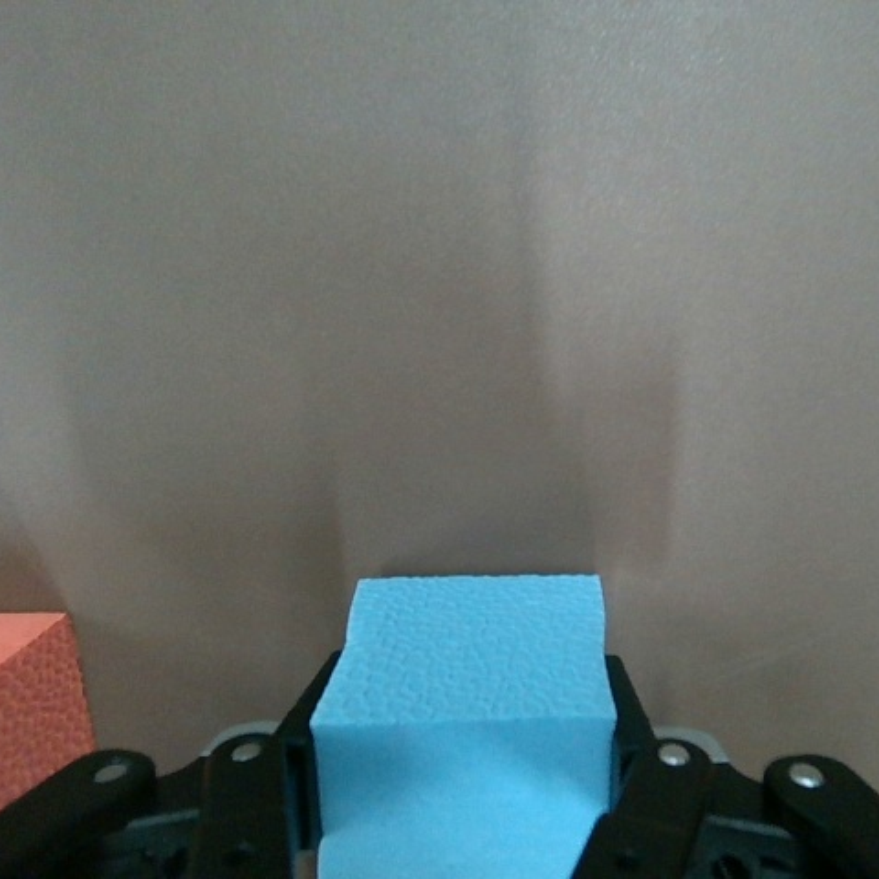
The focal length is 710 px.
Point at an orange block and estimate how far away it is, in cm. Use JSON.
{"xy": [8, 704], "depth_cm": 16.0}
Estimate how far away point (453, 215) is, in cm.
15.9
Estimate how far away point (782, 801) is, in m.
0.103
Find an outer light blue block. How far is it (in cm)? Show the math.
Position in the image: (464, 722)
Opposite edges: (312, 727), (614, 727)
Size in pixels = 614 - 312 = 302 px
True size ≈ 5.4 cm
Distance from the camera = focal length × true size / size in pixels = 710 × 5.4 / 302 = 12.7 cm
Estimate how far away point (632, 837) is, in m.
0.088
